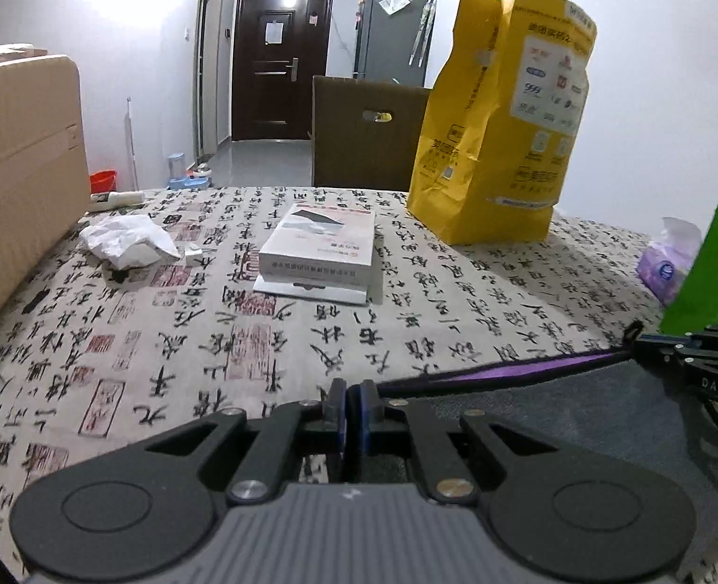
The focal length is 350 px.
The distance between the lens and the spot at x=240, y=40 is 332.3 centimetres.
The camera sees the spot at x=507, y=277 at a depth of 34.4 centimetres.
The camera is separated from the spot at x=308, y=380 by 20.9 centimetres.
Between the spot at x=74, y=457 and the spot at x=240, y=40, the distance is 469.8 centimetres.
